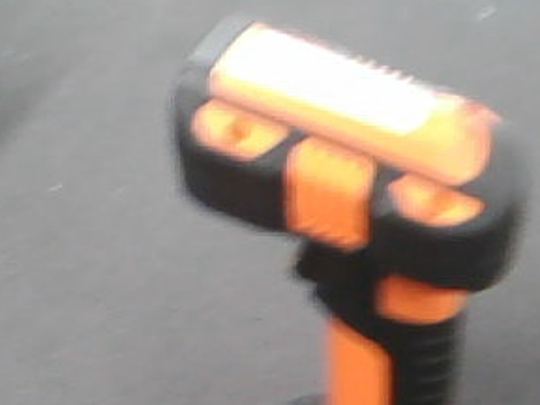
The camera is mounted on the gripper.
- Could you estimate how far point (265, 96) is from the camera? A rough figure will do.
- 11 inches.
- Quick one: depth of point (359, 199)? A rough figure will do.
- 10 inches.
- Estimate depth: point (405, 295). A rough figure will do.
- 12 inches.
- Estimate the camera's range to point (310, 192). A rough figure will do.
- 10 inches.
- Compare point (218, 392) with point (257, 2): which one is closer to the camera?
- Point (218, 392).
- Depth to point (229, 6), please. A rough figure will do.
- 29 inches.
